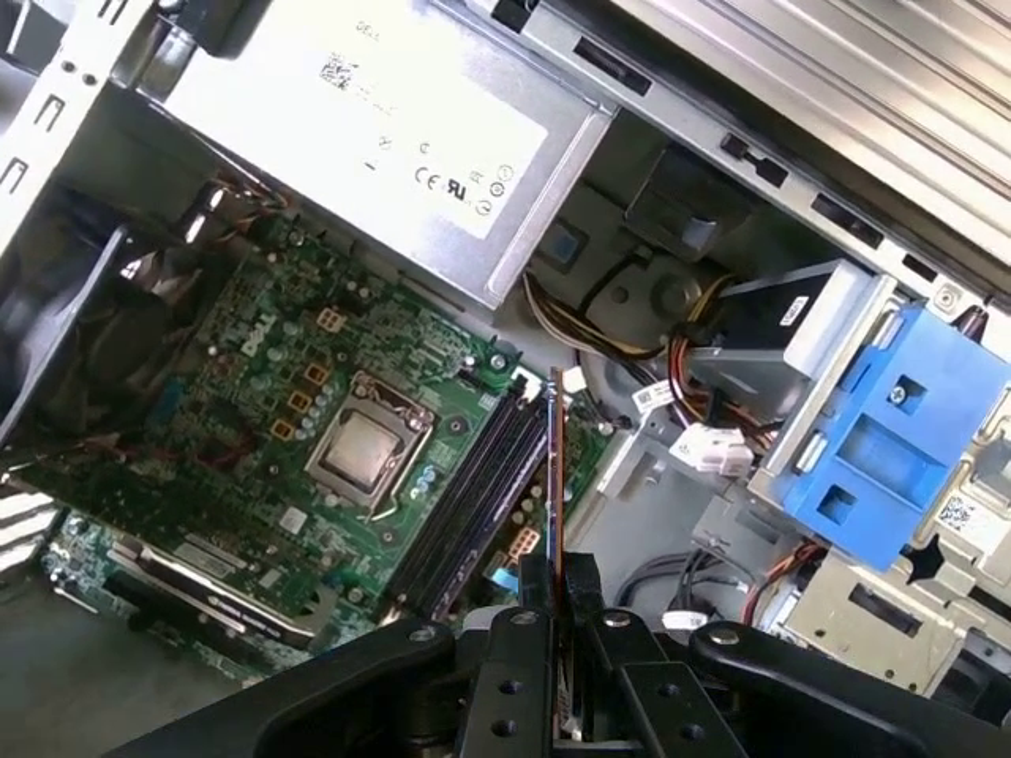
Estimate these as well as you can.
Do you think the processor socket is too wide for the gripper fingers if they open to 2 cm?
Yes
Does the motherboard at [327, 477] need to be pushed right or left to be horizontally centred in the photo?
right
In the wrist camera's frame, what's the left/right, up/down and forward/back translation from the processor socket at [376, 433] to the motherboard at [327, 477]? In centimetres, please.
left by 2.8 / down by 2.5 / back by 0.0
